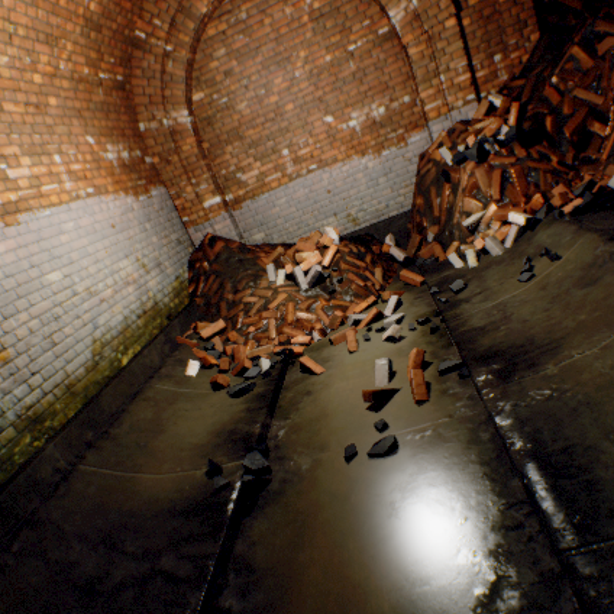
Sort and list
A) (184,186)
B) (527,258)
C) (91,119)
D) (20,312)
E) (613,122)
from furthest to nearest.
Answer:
(184,186), (91,119), (613,122), (527,258), (20,312)

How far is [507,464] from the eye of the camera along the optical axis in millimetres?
2458

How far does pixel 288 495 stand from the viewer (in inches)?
115

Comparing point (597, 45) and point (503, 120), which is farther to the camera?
point (503, 120)

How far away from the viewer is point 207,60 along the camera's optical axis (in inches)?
269

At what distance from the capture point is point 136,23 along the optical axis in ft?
20.7

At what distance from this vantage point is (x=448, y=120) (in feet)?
21.3

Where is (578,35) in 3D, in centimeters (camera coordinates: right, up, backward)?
(298, 297, -520)

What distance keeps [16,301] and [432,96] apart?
560 centimetres

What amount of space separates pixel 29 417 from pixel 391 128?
5.86 meters

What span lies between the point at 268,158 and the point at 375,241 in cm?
206

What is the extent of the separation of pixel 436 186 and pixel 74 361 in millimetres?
4734

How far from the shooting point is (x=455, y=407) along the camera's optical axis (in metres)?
3.10

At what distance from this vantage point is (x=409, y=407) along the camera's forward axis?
10.9ft

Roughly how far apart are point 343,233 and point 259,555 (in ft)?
18.3

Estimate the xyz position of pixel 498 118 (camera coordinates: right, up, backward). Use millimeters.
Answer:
(2406, 2356, -5895)

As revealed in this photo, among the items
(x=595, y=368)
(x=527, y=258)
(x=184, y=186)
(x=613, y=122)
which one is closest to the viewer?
(x=595, y=368)

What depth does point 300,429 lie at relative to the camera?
3.63 metres

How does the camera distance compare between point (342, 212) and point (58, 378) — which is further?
point (342, 212)

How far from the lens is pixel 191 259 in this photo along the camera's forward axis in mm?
6927

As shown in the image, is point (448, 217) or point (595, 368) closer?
point (595, 368)

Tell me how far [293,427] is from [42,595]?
1905mm

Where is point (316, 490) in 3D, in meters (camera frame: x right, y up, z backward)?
(0.06, -1.16, -2.88)
